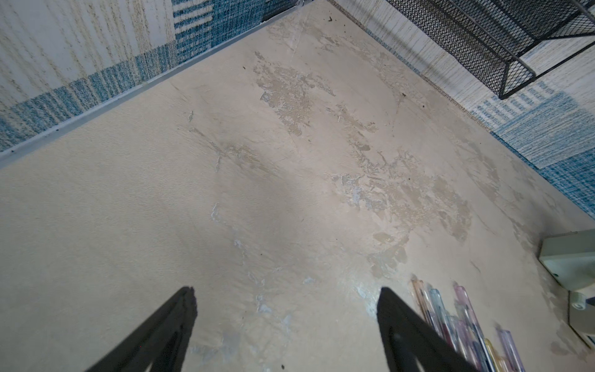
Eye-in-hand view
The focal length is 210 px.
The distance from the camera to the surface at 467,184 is 0.35 meters.
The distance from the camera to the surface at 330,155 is 0.28 meters.
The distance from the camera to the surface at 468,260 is 0.28 meters.
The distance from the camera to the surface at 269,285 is 0.19 meters.
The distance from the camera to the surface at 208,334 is 0.16 meters.
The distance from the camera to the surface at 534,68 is 0.37 meters.
